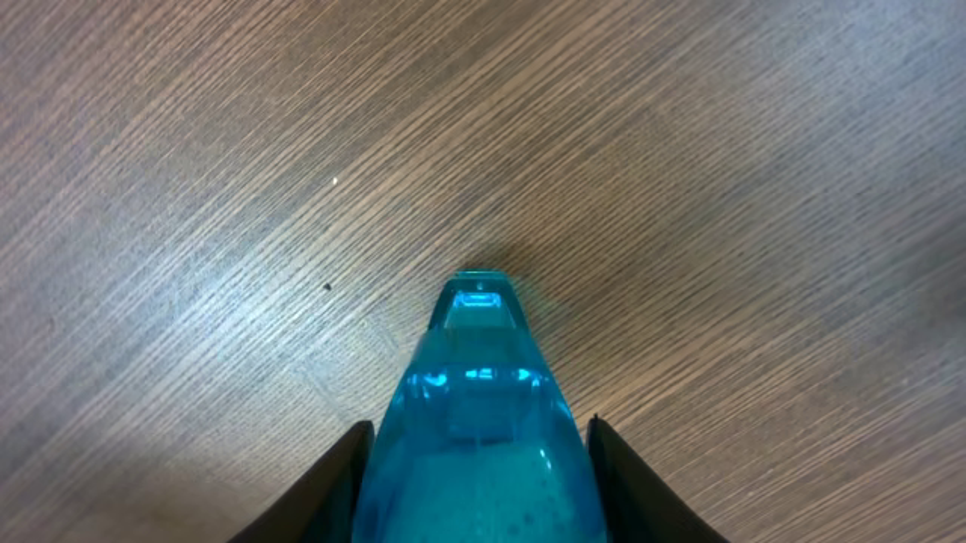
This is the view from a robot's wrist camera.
Tell the distance of the fingers tips to the blue bottle. A rough figure will do.
0.02 metres
